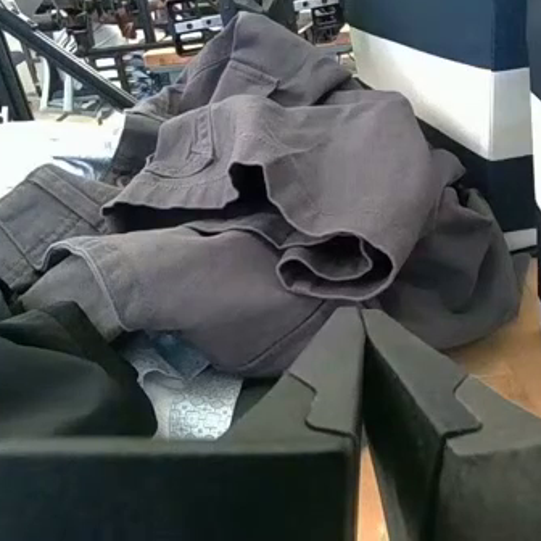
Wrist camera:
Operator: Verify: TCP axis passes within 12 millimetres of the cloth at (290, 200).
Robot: no
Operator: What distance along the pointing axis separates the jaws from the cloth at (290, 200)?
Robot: 0.169 metres more.
